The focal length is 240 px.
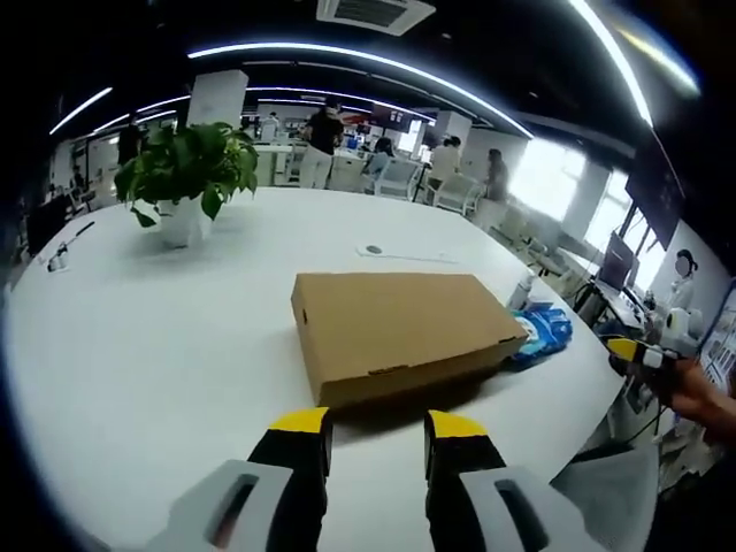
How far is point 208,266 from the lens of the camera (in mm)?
394

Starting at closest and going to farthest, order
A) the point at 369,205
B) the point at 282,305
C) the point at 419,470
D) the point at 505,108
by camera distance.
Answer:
the point at 419,470
the point at 282,305
the point at 369,205
the point at 505,108

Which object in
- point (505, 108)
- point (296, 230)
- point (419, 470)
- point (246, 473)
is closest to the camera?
point (246, 473)

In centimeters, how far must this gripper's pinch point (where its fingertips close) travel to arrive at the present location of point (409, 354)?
10.8

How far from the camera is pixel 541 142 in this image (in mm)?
3117

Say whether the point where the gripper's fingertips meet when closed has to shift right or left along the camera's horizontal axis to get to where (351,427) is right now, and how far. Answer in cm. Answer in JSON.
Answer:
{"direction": "left", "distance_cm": 2.8}

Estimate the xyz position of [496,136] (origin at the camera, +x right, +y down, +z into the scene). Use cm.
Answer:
(249.9, -347.3, 385.7)

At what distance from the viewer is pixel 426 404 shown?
0.941 ft

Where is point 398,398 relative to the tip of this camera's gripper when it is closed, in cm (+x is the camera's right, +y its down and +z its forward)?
(2.7, 7.1, 15.6)

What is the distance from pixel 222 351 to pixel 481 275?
639 mm

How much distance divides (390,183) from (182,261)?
2391 mm

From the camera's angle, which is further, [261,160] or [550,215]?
[550,215]

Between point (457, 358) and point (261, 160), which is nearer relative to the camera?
point (457, 358)

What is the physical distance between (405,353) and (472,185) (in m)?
3.208

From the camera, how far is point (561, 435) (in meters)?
0.266

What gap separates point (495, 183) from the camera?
379.3 cm

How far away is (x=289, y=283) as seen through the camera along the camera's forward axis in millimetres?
415

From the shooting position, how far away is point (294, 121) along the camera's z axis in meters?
4.163

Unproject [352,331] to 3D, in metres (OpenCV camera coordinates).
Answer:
(-0.026, 0.032, 0.233)

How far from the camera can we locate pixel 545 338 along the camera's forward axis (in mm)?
401

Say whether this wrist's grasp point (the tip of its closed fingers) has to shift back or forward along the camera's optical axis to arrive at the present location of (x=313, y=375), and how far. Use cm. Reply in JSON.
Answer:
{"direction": "forward", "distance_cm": 9.6}

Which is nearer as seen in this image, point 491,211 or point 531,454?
point 531,454

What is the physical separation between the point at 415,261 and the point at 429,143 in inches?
122.83

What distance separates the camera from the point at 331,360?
20.1cm

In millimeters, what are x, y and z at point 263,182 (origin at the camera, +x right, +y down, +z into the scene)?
(-1410, -1435, 2486)

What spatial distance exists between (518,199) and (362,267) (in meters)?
4.665

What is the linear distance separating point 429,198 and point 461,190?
45.7cm
